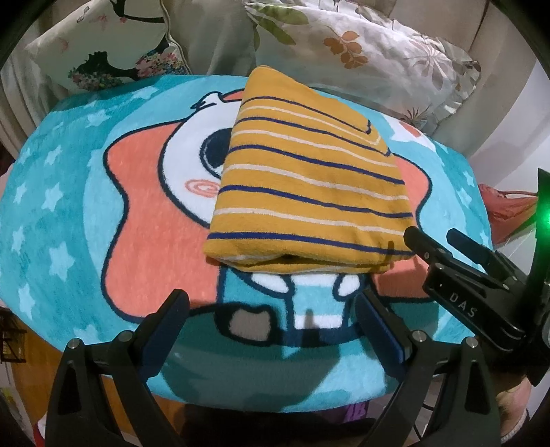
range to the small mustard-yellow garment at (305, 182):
19 cm
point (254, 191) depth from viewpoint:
18 cm
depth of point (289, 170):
19 cm
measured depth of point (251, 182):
18 cm
